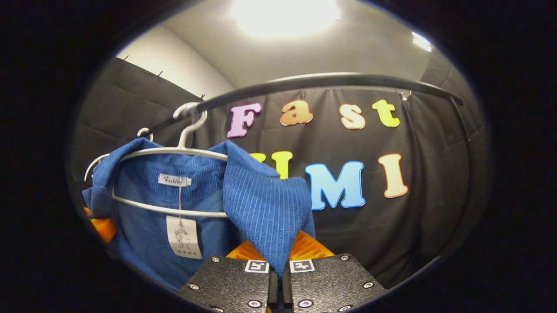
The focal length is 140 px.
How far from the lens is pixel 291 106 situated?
95.7 centimetres

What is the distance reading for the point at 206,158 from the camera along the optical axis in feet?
0.64

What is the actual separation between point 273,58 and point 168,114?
6.285 ft

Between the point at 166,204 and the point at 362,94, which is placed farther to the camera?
the point at 362,94

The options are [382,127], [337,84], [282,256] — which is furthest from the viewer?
[382,127]

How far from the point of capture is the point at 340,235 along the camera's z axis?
579 mm

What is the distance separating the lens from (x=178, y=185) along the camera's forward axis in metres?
0.16

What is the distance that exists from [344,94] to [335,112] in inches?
10.16

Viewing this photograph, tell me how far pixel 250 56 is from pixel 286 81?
2429mm

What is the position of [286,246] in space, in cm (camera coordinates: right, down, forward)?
(0.5, 7.6, 8.7)

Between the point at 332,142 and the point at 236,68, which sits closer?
the point at 332,142

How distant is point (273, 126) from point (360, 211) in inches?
32.00

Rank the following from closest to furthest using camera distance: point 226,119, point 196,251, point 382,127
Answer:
point 196,251 < point 382,127 < point 226,119

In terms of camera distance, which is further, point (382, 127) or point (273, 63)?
point (273, 63)

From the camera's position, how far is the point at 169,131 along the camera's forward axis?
2.654 ft

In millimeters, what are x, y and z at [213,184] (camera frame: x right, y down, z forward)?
(-99, 41, 186)

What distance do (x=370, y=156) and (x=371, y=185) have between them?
0.19 metres

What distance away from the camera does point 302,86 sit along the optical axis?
0.424ft

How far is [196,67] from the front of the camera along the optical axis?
4.897 ft

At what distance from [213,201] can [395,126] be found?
1.08 m

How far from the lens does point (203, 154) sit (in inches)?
6.81

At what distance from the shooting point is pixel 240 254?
7.9 centimetres

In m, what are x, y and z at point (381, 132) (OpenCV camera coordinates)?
(0.660, -0.197, 0.709)
